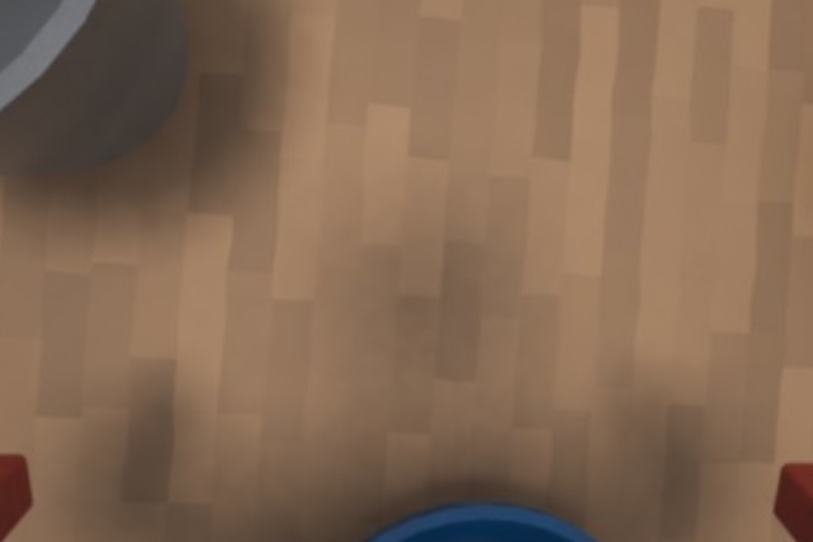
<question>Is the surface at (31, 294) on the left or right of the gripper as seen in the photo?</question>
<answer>left</answer>
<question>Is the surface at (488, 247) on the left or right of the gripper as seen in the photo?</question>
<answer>right</answer>
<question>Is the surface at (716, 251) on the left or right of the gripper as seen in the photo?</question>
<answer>right</answer>
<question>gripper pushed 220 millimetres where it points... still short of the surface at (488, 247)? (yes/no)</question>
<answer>no</answer>
